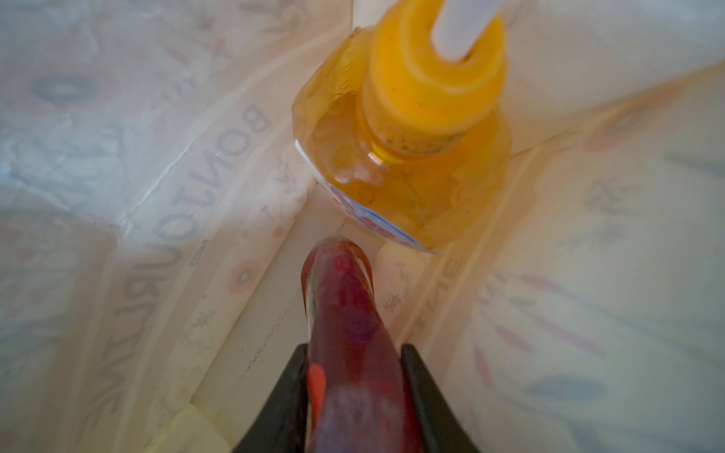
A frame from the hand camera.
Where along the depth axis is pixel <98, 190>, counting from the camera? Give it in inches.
3 inches.

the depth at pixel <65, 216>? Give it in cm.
8 centimetres.

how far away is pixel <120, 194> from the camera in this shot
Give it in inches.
4 inches.

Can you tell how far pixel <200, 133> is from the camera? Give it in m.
0.10 metres.

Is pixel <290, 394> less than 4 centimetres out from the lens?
No.

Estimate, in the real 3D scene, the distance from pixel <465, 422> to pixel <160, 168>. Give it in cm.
17 centimetres.

